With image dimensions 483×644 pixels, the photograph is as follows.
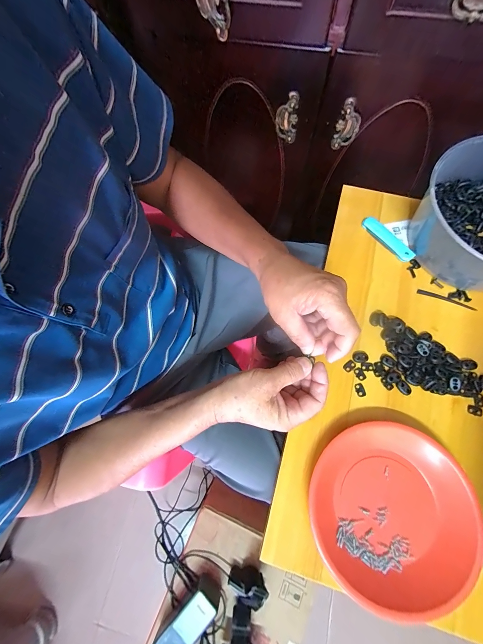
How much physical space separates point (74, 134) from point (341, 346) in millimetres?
295

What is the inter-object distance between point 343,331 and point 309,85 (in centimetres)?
46.0

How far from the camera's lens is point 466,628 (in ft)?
0.966

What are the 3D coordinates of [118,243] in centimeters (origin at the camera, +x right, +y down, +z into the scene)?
(-12.5, -8.1, 26.2)

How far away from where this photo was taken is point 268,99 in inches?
18.56

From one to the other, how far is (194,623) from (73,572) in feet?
1.706

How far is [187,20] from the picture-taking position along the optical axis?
391 mm

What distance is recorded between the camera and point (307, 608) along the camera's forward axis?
0.509 m

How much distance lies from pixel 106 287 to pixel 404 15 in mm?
512

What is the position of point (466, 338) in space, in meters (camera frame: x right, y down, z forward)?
(0.346, 0.026, 0.395)

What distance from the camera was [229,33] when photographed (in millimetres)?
391

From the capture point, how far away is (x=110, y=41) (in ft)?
0.794

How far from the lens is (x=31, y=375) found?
0.202 m

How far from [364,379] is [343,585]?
23.7 cm

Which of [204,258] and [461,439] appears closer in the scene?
[461,439]

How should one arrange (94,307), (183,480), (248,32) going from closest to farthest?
(94,307) < (248,32) < (183,480)

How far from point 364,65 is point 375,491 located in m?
0.617

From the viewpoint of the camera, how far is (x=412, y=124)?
0.468 metres

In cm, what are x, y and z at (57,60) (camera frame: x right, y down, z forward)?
(-13.2, -18.8, 18.5)

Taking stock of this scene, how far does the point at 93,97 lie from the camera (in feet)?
0.697

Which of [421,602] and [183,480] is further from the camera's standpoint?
[183,480]

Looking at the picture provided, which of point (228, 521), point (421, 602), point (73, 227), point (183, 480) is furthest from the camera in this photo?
point (183, 480)
